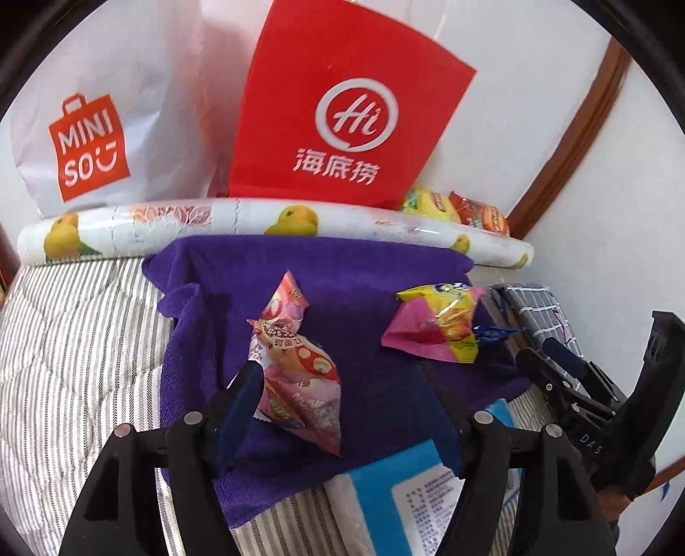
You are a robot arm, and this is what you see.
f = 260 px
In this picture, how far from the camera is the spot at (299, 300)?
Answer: Close to 22.0cm.
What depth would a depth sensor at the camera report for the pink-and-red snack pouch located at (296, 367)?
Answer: Maybe 14.1cm.
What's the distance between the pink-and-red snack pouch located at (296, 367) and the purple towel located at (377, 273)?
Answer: They're about 18.5cm apart.
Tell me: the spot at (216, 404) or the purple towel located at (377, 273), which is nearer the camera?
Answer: It's the spot at (216, 404).
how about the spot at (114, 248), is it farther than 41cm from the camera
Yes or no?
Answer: No
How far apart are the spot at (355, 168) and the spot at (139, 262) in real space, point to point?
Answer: Straight line: 25.5cm.
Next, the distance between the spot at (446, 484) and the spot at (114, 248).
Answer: It comes to 32.7cm.
